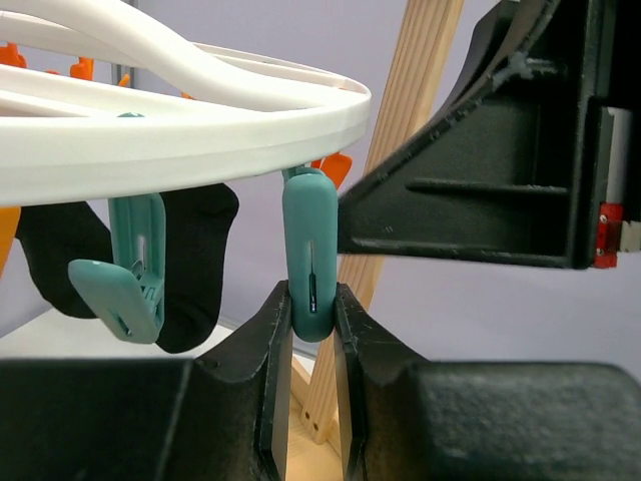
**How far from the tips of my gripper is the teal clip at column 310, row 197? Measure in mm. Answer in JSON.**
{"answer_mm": 52}

